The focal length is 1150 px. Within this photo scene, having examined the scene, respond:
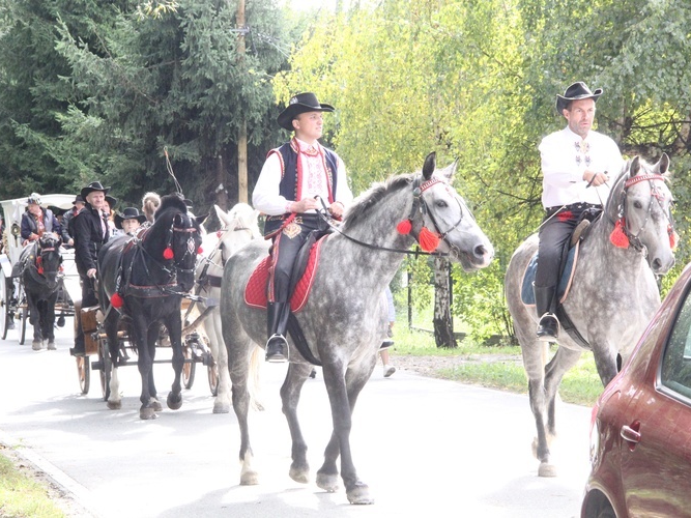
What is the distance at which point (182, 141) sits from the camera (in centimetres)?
3455

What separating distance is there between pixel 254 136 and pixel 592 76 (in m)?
18.3

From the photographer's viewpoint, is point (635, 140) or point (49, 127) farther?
point (49, 127)

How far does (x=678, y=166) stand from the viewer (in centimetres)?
1731

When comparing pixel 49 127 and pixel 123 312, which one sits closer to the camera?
pixel 123 312

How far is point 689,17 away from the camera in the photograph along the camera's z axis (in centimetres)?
1569

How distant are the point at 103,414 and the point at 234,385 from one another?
4.25 meters

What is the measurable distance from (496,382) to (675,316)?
1112 centimetres

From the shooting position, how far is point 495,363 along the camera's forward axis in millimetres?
18334

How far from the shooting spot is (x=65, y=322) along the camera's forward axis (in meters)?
29.7

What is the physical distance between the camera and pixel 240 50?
32.8 metres

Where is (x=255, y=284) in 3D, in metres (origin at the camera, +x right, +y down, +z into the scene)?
(-0.70, 0.20, 8.93)

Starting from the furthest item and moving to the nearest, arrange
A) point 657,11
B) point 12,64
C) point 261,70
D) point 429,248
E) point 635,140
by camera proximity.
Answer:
1. point 12,64
2. point 261,70
3. point 635,140
4. point 657,11
5. point 429,248

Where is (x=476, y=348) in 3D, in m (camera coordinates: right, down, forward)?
(2.58, 1.77, 22.66)

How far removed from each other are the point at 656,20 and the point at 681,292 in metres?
12.1

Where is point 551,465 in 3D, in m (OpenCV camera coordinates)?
(1.59, 1.59, 8.86)

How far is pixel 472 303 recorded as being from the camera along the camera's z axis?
2457 centimetres

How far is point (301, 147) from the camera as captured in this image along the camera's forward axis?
9.01 meters

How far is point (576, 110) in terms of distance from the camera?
30.6 feet

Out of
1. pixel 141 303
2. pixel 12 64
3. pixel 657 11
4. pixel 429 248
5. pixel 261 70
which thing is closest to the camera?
pixel 429 248

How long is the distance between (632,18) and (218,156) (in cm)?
1962

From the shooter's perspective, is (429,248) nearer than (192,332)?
Yes

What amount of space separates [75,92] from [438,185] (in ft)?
116
